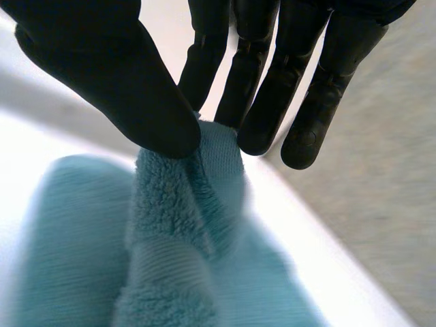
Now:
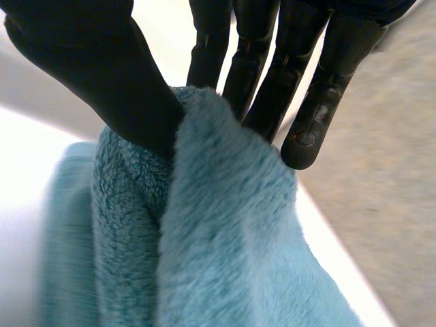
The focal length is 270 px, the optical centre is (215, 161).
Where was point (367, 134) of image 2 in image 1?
[361, 139]
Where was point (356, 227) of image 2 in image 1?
[367, 239]
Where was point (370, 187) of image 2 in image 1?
[374, 193]
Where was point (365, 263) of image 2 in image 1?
[383, 277]
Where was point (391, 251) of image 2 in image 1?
[409, 260]
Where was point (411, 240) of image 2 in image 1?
[428, 245]
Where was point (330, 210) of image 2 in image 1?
[335, 223]
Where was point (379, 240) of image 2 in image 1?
[394, 249]
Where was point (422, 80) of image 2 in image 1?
[406, 79]
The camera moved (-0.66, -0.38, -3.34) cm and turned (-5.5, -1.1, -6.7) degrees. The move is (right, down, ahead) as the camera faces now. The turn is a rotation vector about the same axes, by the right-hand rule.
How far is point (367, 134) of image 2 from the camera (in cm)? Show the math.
In image 1: (361, 139)
Lens distortion: small
Without the rotation = (361, 139) rotated by (5.5, 1.1, 6.7) degrees = (372, 130)
Parallax in x = 372 − 367 = 5 px, too small to triangulate
Estimated depth ≈ 66.0 cm
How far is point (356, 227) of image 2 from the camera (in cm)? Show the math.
In image 1: (367, 239)
Lens distortion: small
Without the rotation = (367, 239) rotated by (5.5, 1.1, 6.7) degrees = (361, 229)
Parallax in x = 361 − 356 = 5 px, too small to triangulate
Estimated depth ≈ 60.1 cm
